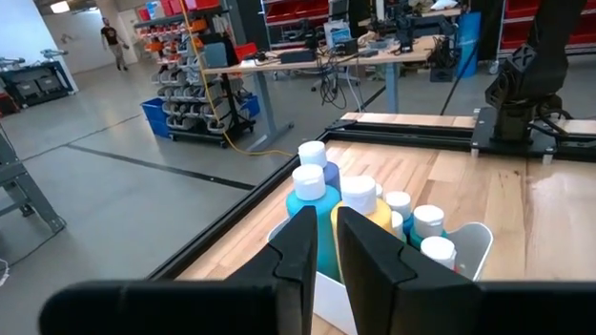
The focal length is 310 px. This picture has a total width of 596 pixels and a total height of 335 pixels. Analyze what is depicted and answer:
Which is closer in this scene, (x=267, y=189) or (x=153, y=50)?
(x=267, y=189)

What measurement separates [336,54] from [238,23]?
11.973ft

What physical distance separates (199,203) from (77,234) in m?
0.853

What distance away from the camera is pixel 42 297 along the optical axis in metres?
1.644

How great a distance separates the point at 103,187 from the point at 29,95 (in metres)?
4.209

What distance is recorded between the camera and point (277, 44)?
4.923 m

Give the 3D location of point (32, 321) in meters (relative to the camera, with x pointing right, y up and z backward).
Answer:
(-1.307, -0.757, -1.515)

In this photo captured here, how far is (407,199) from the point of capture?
31.5 centimetres

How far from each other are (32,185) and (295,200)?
260.8cm

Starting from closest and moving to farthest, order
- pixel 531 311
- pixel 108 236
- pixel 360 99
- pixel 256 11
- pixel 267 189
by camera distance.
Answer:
1. pixel 531 311
2. pixel 267 189
3. pixel 108 236
4. pixel 360 99
5. pixel 256 11

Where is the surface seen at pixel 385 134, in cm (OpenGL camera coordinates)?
(19.4, 7.4, -68.1)

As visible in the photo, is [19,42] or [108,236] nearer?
[108,236]

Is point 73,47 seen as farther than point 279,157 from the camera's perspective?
Yes

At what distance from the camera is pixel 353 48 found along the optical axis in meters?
2.095

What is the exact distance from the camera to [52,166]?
134.52 inches

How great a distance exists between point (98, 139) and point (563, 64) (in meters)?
4.656

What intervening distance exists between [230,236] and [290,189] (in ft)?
0.477

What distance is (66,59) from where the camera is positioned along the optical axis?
17.939ft

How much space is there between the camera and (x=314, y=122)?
3307mm

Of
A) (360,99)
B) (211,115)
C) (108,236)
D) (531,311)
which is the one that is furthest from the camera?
(360,99)

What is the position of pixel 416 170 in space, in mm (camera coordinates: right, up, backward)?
(214, -5, -556)

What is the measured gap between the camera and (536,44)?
1.453 ft

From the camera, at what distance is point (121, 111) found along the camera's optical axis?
4.854 meters
